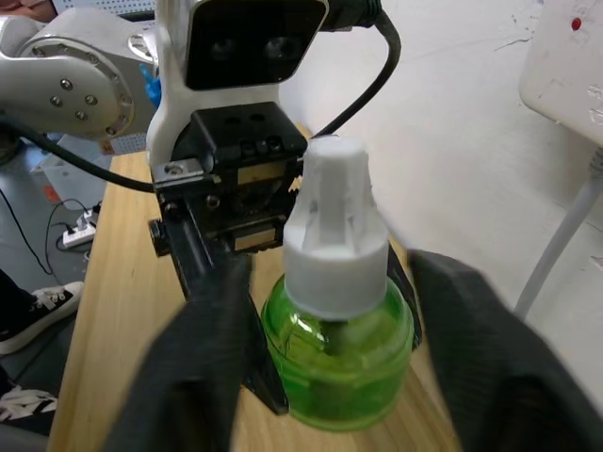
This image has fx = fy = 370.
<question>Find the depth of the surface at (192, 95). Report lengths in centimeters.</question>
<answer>13.2cm.</answer>
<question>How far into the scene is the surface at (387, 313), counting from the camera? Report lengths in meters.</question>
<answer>0.097m.</answer>
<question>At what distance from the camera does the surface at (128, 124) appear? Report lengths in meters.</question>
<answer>0.200m.</answer>
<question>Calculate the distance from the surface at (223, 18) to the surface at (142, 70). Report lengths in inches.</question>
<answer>3.7in.</answer>
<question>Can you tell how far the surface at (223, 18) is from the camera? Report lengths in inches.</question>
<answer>4.2in.</answer>
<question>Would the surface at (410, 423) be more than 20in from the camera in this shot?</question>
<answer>Nope.</answer>
